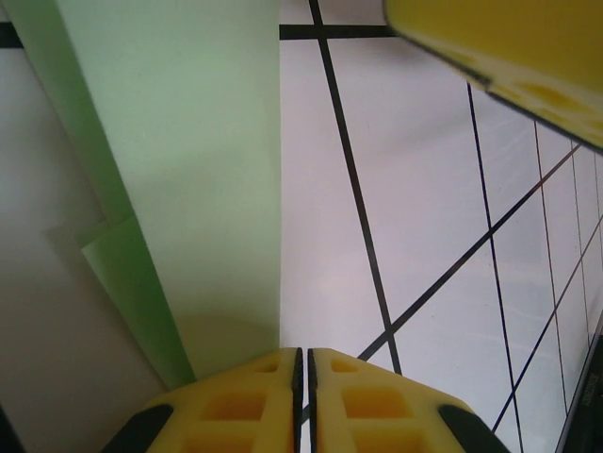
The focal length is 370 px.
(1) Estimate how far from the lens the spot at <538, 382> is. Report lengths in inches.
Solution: Its depth is about 9.9 inches.
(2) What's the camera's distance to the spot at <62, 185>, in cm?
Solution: I'd say 6.4 centimetres.
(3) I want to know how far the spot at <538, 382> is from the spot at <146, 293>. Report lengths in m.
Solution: My estimate is 0.280 metres.
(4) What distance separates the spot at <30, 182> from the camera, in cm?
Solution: Approximately 6.1 centimetres.
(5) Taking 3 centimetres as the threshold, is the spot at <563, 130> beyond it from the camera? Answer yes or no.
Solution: yes
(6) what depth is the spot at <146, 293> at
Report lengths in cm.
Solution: Looks like 7.3 centimetres.
